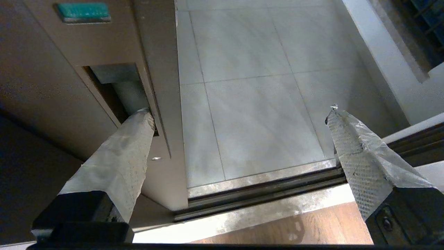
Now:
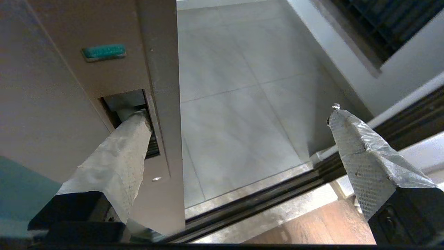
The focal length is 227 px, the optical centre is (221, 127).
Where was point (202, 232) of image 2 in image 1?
[219, 209]
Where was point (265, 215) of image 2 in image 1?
[281, 203]
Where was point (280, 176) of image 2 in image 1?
[301, 168]
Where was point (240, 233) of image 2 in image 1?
[255, 216]
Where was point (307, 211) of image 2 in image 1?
[324, 207]
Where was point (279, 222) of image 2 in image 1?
[294, 212]
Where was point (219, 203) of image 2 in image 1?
[238, 185]
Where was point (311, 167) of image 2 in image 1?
[334, 164]
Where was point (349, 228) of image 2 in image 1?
[363, 229]
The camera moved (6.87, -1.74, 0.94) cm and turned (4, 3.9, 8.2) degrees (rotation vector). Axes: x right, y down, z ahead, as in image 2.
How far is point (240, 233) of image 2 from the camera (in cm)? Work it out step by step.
Same point in image 1: (255, 216)
Lens distortion: small
Corrected for the turn = (255, 216) rotated by (-4, -3.9, -8.2) degrees = (254, 229)
Parallax in x = 254 - 240 = 14 px
Pixels from centre = 254 - 221 = 33 px
Depth = (focal length * move right - pixels from centre * move ahead) / parallax = (227 * 6.87 - 33 * 0.94) / 14 = (1559.49 - 31.02) / 14 = 1528.47 / 14 = 109.2 cm
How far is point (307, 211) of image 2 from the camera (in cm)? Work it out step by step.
Same point in image 1: (324, 207)
Lens distortion: small
Corrected for the turn = (324, 207) rotated by (-4, -3.9, -8.2) degrees = (320, 208)
Parallax in x = 320 - 307 = 13 px
Pixels from centre = 320 - 221 = 99 px
Depth = (focal length * move right - pixels from centre * move ahead) / parallax = (227 * 6.87 - 99 * 0.94) / 13 = (1559.49 - 93.06) / 13 = 1466.43 / 13 = 112.8 cm
